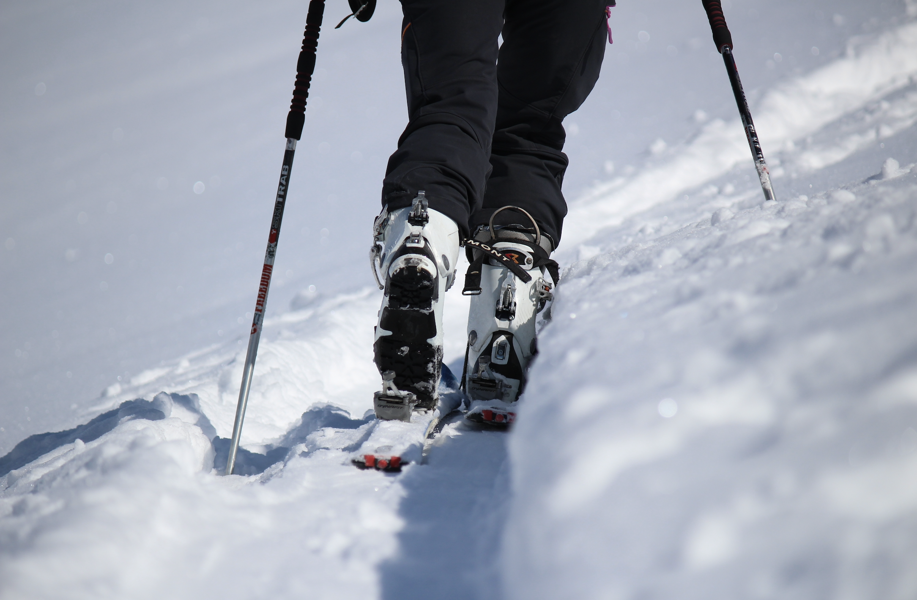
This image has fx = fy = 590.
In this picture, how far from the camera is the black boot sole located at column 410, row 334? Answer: Around 993mm.
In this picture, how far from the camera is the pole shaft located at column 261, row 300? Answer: Around 1258mm.
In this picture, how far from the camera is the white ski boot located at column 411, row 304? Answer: Around 977mm.
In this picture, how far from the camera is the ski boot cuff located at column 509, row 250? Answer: Around 1177mm.
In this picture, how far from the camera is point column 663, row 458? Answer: Around 537mm.
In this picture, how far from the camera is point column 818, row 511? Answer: Around 482mm.
